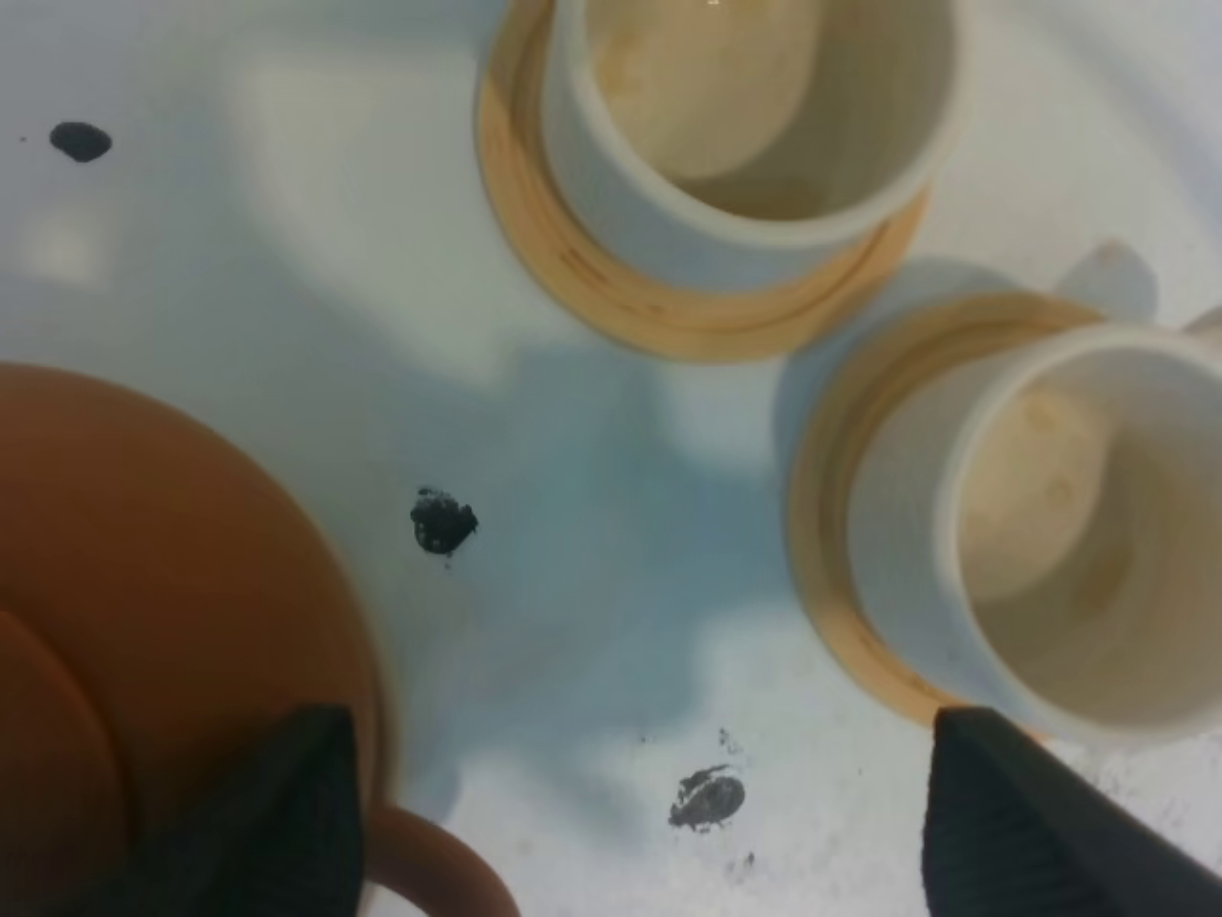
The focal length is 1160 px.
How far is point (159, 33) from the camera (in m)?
0.176
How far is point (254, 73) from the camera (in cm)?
17.8
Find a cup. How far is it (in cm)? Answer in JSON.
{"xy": [732, 142], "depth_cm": 18.1}
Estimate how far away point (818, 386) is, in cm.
18.8
